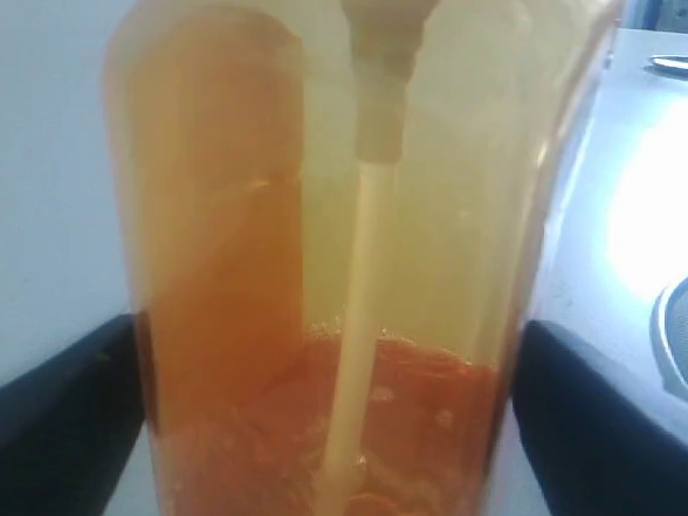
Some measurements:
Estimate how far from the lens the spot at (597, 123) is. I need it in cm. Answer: 74.7 cm or so.
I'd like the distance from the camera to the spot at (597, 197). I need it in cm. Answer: Approximately 53.4 cm.
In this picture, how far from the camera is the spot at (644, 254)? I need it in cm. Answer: It's about 44.2 cm away.
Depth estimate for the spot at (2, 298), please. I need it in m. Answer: Around 0.282 m.
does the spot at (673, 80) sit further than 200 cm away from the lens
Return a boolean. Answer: False
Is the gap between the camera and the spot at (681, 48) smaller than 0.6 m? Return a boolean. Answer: False
